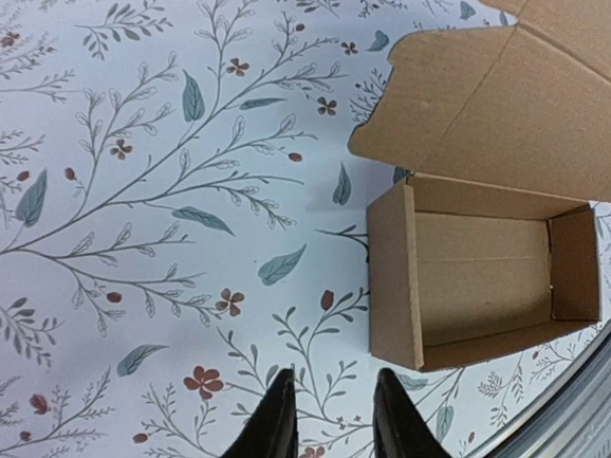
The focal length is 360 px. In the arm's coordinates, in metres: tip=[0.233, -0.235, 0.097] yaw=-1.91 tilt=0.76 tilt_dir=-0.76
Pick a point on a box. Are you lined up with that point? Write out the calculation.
Box: pixel (524, 122)
Going straight down, the gripper lands at: (336, 385)
Gap right in the image ~ 0.094 m
Gap up in the image ~ 0.100 m
Image right, in the arm's axes = (cos(yaw), sin(yaw)) = (cos(-1.91), sin(-1.91)) = (-0.333, -0.943)
Image up, in the arm's axes = (-sin(yaw), cos(yaw)) = (0.943, -0.333)
Move = gap right * image right + gap up * image up = 0.094 * (-0.333, -0.943) + 0.100 * (0.943, -0.333) = (0.063, -0.122) m
Goal = tip + move = (0.233, -0.235) + (0.063, -0.122) = (0.296, -0.357) m
Length of the move = sqrt(0.063**2 + (-0.122)**2) = 0.137 m
Lined up (within 0.02 m)? 0.137 >= 0.02, so no
